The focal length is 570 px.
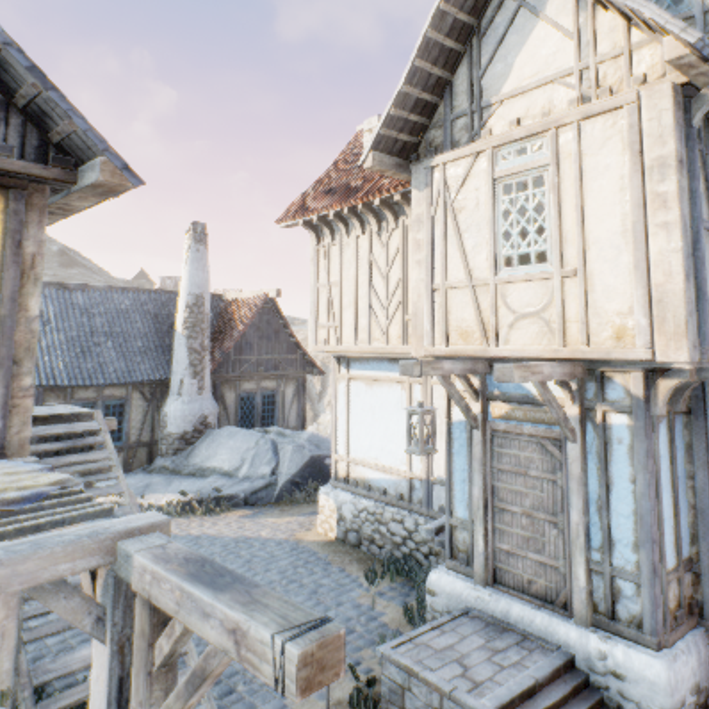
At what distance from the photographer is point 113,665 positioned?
12.6 ft

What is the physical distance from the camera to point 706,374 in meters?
6.25

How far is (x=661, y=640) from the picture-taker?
6.31 meters

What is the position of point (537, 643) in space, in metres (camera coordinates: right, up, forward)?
(2.14, -3.27, 7.03)

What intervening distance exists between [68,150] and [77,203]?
0.87 m

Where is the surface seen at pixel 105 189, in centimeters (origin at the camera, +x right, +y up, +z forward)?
(-267, 181, 614)

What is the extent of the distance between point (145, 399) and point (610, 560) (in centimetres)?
1538

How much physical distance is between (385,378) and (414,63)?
626 centimetres

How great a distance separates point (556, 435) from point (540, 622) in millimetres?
2169

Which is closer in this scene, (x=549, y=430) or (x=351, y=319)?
(x=549, y=430)

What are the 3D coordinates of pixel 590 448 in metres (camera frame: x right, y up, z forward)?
(2.80, -1.06, 6.78)

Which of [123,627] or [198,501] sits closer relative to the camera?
[123,627]

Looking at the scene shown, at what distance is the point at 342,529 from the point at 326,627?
10.5 metres

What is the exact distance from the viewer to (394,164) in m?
8.83

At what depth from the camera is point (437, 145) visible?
338 inches

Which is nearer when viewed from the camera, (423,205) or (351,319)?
(423,205)

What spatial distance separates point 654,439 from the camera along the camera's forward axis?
6286 millimetres

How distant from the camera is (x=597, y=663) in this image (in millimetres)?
6558

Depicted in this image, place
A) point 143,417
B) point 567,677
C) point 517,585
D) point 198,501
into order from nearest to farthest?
point 567,677, point 517,585, point 198,501, point 143,417

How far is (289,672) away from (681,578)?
5.81m

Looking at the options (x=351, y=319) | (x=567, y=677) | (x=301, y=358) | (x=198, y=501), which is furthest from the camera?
(x=301, y=358)

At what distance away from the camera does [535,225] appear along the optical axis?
701cm

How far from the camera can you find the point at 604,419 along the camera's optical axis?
6.61 metres
